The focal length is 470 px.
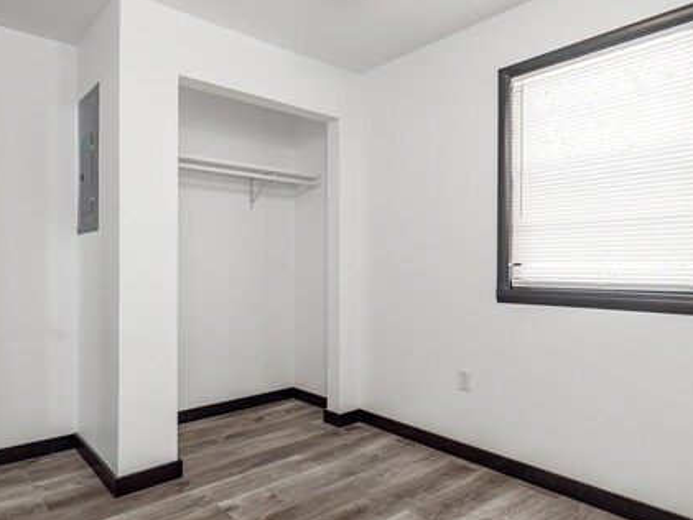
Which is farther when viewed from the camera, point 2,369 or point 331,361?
point 331,361

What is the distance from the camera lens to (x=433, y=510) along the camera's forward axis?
2251 millimetres

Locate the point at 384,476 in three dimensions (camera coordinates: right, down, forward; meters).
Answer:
(0.19, 1.18, 2.59)

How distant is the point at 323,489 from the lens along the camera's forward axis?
7.82ft

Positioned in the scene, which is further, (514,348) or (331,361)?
(331,361)

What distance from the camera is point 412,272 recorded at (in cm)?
316

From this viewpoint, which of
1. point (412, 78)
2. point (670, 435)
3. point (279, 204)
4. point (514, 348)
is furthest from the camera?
point (279, 204)

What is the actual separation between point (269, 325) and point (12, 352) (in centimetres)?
190

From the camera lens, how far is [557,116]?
2.60 m

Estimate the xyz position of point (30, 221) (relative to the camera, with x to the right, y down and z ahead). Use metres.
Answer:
(-1.88, -0.23, 2.58)

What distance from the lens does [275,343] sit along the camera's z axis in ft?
12.9

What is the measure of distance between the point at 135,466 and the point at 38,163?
1.84 meters

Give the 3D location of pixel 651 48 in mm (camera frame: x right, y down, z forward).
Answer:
(1320, -932, 2328)

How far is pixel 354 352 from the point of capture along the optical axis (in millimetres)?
3455

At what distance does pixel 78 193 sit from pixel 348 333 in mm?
2029

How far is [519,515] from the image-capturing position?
2261mm

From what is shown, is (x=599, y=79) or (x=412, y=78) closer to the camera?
(x=599, y=79)

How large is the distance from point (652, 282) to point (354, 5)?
1.97m

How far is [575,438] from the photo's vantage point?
246cm

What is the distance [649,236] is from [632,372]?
614 millimetres

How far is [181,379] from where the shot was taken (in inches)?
129

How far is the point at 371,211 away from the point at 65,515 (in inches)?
101

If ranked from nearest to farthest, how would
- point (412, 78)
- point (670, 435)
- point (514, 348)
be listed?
point (670, 435), point (514, 348), point (412, 78)
